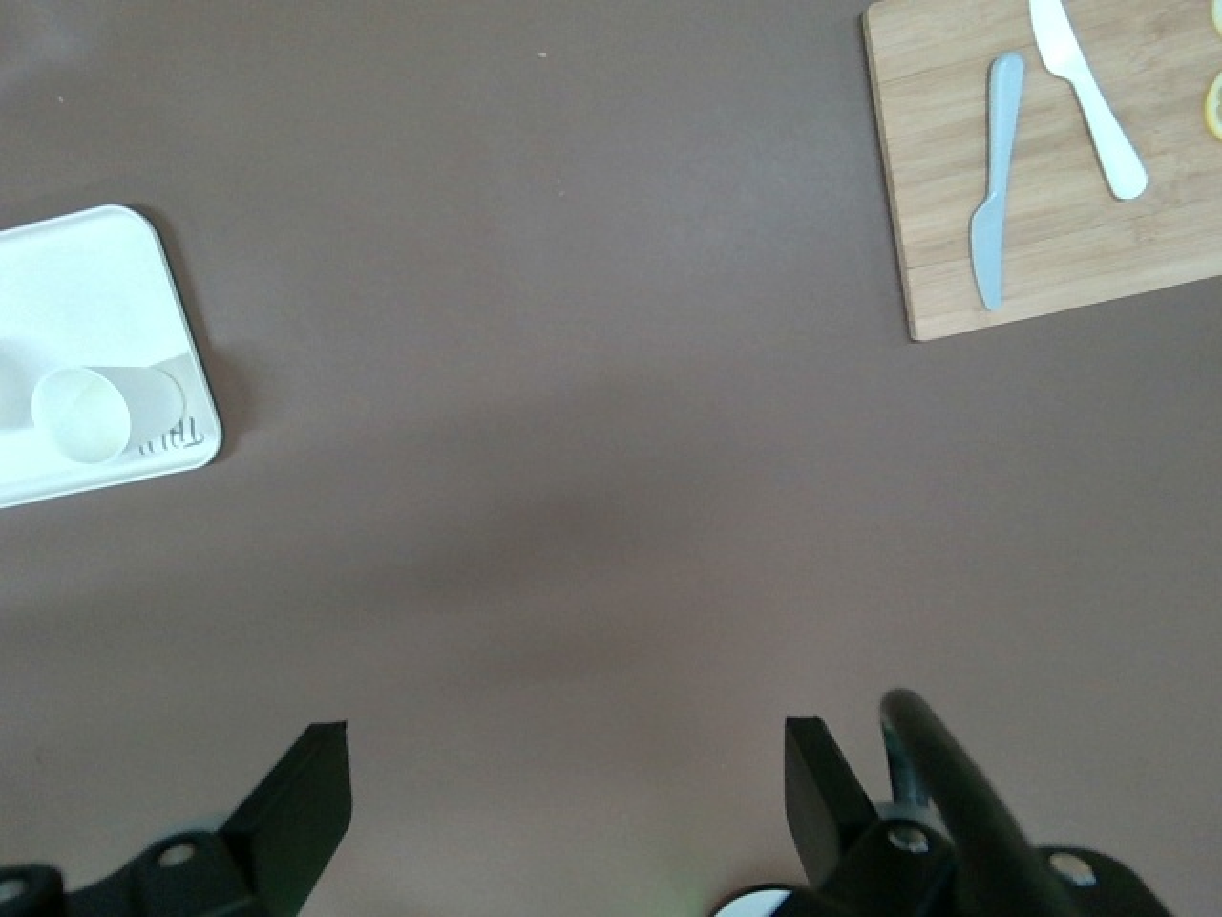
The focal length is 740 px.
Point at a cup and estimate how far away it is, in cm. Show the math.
Position in the image: (96, 411)
Opposite edges: (107, 367), (107, 459)
Apparent size = 459 - 367 = 92 px
Actual size ≈ 7.0 cm
Depth = focal length * actual size / apparent size = 740 * 7.0 / 92 = 56.3 cm
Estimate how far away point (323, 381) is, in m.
0.613
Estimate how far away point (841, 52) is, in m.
0.527
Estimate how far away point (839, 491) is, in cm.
60.3
